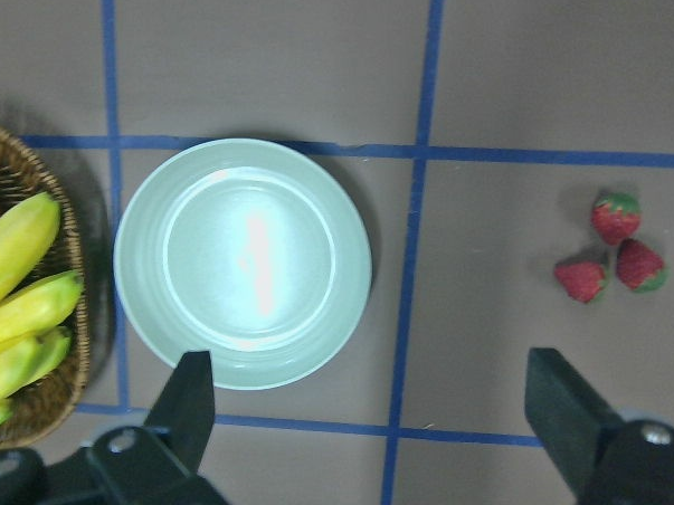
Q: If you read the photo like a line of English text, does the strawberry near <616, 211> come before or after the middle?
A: After
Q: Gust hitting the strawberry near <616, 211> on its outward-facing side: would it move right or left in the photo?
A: Left
